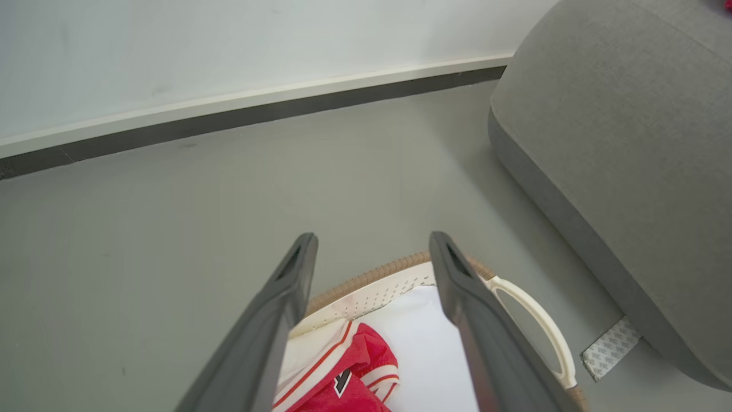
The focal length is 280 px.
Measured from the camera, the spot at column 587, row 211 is 37.8 cm away.
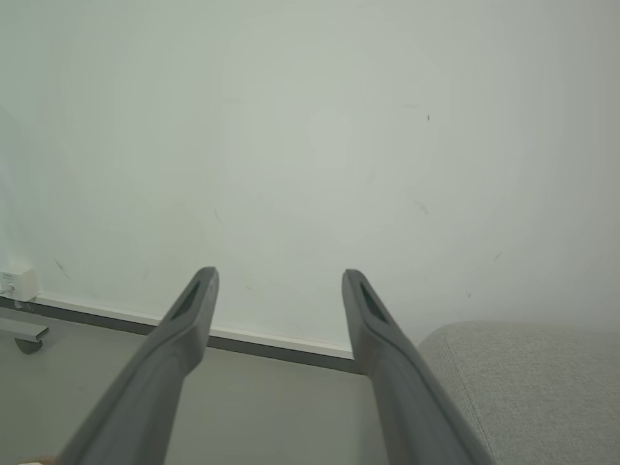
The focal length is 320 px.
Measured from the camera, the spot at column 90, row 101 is 59.5 cm away.
